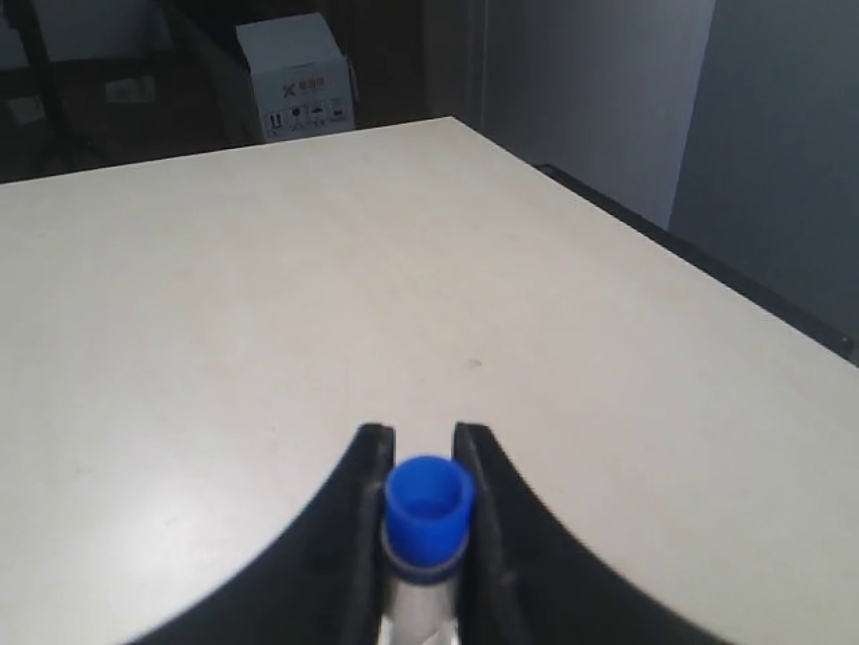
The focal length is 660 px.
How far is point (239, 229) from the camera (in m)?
0.516
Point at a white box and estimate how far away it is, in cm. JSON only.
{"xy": [298, 78], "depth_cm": 134.9}
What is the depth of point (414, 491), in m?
0.094
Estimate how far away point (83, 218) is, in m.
0.534
